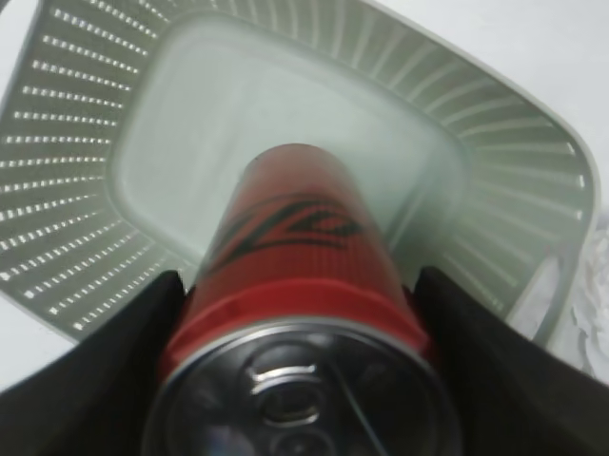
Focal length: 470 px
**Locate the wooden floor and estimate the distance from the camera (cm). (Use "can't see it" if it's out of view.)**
can't see it

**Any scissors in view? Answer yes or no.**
no

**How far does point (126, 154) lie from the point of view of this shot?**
Close to 25.2cm.

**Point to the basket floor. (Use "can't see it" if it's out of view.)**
(190, 123)

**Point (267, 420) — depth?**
Point (267, 420) sits about 7.8cm away.

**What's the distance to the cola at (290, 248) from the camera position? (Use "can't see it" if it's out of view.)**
9.4cm from the camera.

